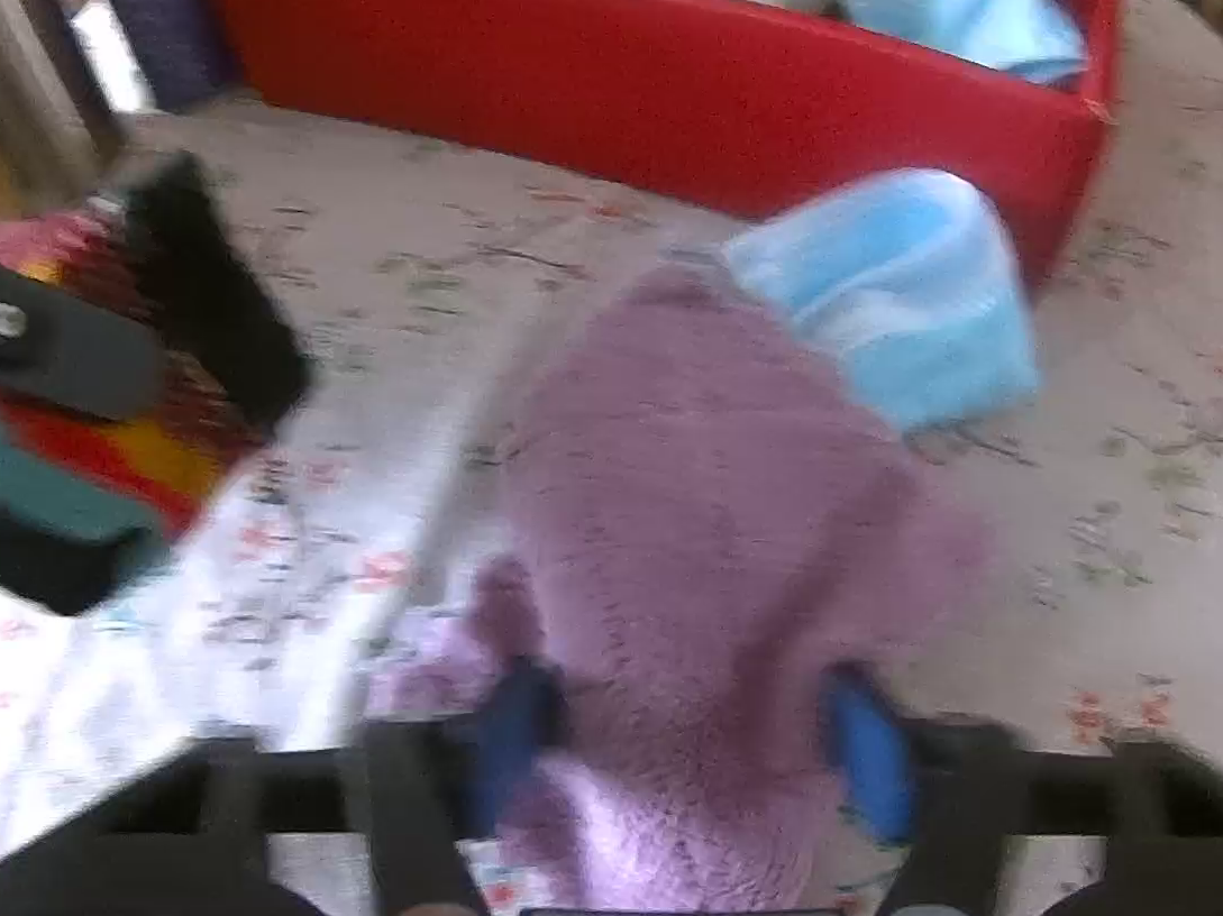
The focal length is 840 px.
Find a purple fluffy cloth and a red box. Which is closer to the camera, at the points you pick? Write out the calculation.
Purple fluffy cloth: at (721, 532), depth ~ 13.3 cm
Red box: at (715, 101), depth ~ 18.9 cm
Comparison: 13.3 < 18.9
Closer to the camera: purple fluffy cloth
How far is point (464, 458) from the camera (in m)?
0.188
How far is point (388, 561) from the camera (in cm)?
17.6
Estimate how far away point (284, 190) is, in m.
0.237
